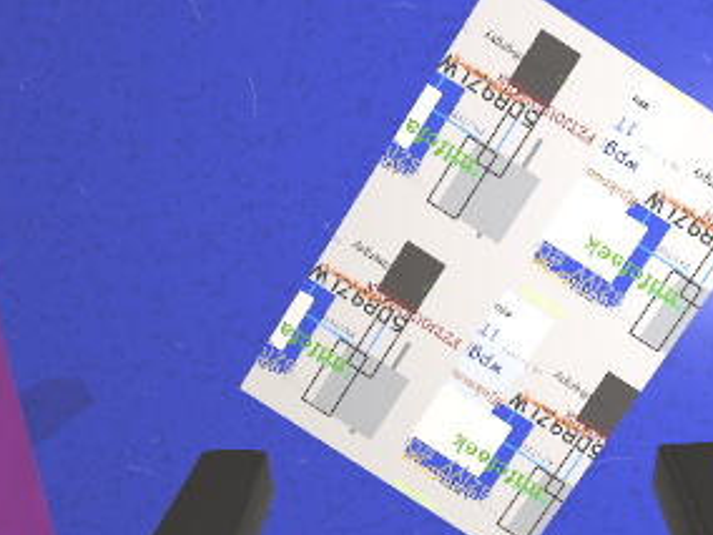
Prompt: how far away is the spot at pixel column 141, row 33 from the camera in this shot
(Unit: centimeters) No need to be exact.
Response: 43

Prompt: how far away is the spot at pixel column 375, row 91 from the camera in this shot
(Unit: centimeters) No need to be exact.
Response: 40

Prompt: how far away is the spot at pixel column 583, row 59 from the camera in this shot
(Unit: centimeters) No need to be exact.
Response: 38

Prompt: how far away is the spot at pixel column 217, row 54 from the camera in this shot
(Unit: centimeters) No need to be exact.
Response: 42

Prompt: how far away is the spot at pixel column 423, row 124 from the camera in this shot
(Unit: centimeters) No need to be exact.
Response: 40

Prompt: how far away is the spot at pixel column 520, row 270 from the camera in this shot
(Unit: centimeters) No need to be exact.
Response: 39

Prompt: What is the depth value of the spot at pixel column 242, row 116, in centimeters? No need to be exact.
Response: 42

